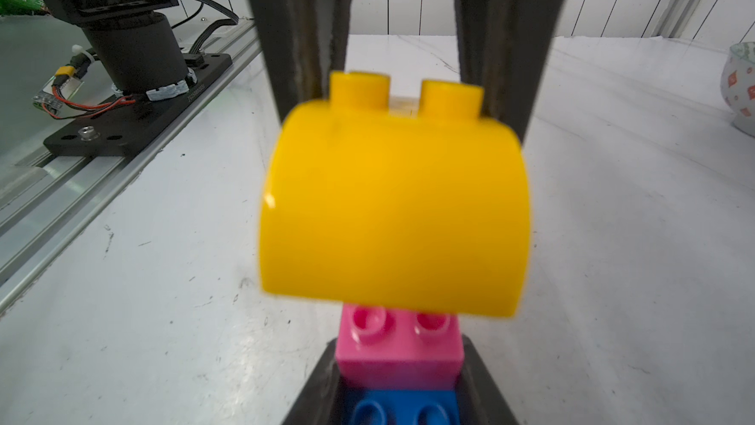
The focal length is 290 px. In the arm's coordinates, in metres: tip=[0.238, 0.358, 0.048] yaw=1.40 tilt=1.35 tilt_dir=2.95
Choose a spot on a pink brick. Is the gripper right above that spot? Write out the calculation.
Pink brick: pixel (399, 346)
Where the gripper would land: (392, 392)
Gap right in the image ≈ -0.002 m
Gap up in the image ≈ -0.011 m, after correcting for the viewing angle (in raw pixels, the point is above the landing spot)
Image right, in the arm's axes = (cos(yaw), sin(yaw)) = (cos(1.40), sin(1.40)) = (0.170, 0.985)
Image up, in the arm's axes = (-sin(yaw), cos(yaw)) = (-0.985, 0.170)
Move = gap right * image right + gap up * image up = -0.002 * (0.170, 0.985) + (-0.011) * (-0.985, 0.170) = (0.010, -0.004) m
Target = tip + move = (0.238, 0.358) + (0.010, -0.004) = (0.248, 0.354) m
Length of the move = sqrt(0.010^2 + (-0.004)^2) = 0.011 m
Lined up (within 0.02 m)? 0.011 < 0.02, so yes
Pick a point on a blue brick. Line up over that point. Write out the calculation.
Blue brick: pixel (399, 419)
Where the gripper would land: (392, 392)
Gap right in the image ≈ -0.001 m
Gap up in the image ≈ -0.019 m
Image right, in the arm's axes = (cos(yaw), sin(yaw)) = (cos(1.40), sin(1.40)) = (0.170, 0.985)
Image up, in the arm's axes = (-sin(yaw), cos(yaw)) = (-0.985, 0.170)
Move = gap right * image right + gap up * image up = -0.001 * (0.170, 0.985) + (-0.019) * (-0.985, 0.170) = (0.019, -0.004) m
Target = tip + move = (0.238, 0.358) + (0.019, -0.004) = (0.257, 0.354) m
Length of the move = sqrt(0.019^2 + (-0.004)^2) = 0.019 m
Lined up before the move (within 0.02 m)? 0.019 < 0.02, so yes
